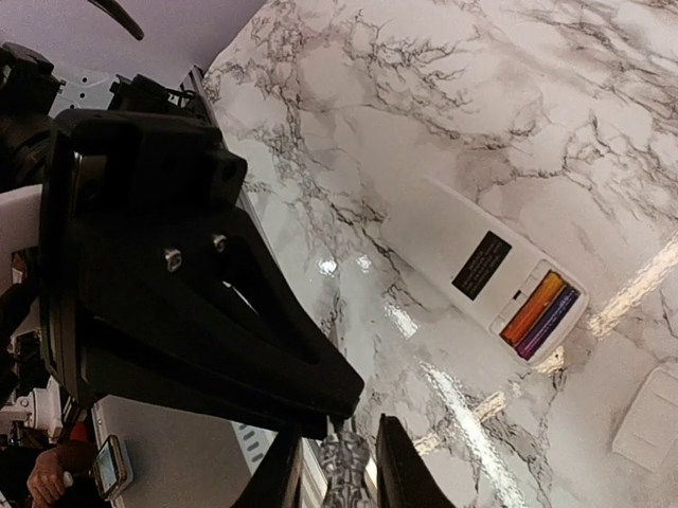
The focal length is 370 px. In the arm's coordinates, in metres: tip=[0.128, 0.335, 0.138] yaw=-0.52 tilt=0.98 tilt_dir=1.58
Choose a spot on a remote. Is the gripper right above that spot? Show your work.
Remote: pixel (482, 266)
Where the gripper would land: (339, 434)
Error right in the image ≈ 0.019 m
Error up in the image ≈ 0.072 m
Image right, in the arm's axes = (cos(yaw), sin(yaw)) = (cos(-0.52), sin(-0.52)) = (0.868, -0.497)
Image up, in the arm's axes = (-sin(yaw), cos(yaw)) = (0.497, 0.868)
Move = error right × image right + error up × image up = 0.019 × (0.868, -0.497) + 0.072 × (0.497, 0.868) = (0.052, 0.053) m
Goal = tip + move = (0.128, 0.335) + (0.052, 0.053) = (0.180, 0.388) m
Length of the move = √(0.052² + 0.053²) = 0.074 m
Lined up (within 0.02 m)? 0.074 ≥ 0.02, so no
